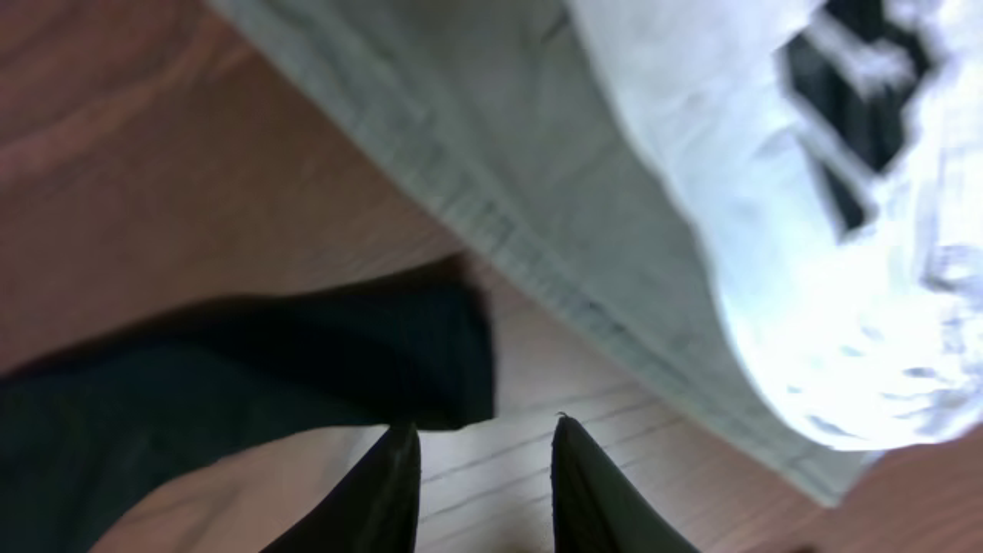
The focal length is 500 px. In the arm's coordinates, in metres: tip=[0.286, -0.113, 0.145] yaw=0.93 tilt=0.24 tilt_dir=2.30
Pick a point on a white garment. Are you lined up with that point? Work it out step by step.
White garment: pixel (851, 309)
Spot straight below the gripper: (473, 283)
Offset right in the image ≈ 0.178 m
Offset up in the image ≈ -0.007 m
Image right, in the arm's axes = (cos(yaw), sin(yaw)) = (cos(0.93), sin(0.93)) = (0.598, 0.802)
Image up, in the arm's axes = (-sin(yaw), cos(yaw)) = (-0.802, 0.598)
Move = offset right × image right + offset up × image up = 0.178 × (0.598, 0.802) + (-0.007) × (-0.802, 0.598) = (0.112, 0.139) m
Goal = tip + move = (0.286, -0.113) + (0.112, 0.139) = (0.398, 0.026) m
Distance to move = √(0.112² + 0.139²) = 0.179 m
Lined up (within 0.02 m)? 0.179 ≥ 0.02, so no
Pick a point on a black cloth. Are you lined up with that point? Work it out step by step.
Black cloth: pixel (248, 370)
Spot straight below the gripper: (473, 283)
Offset right in the image ≈ -0.116 m
Offset up in the image ≈ -0.047 m
Image right, in the arm's axes = (cos(yaw), sin(yaw)) = (cos(0.93), sin(0.93)) = (0.598, 0.802)
Image up, in the arm's axes = (-sin(yaw), cos(yaw)) = (-0.802, 0.598)
Move = offset right × image right + offset up × image up = -0.116 × (0.598, 0.802) + (-0.047) × (-0.802, 0.598) = (-0.032, -0.121) m
Goal = tip + move = (0.286, -0.113) + (-0.032, -0.121) = (0.254, -0.234) m
Distance to move = √((-0.032)² + (-0.121)²) = 0.125 m
Lined up (within 0.02 m)? 0.125 ≥ 0.02, so no
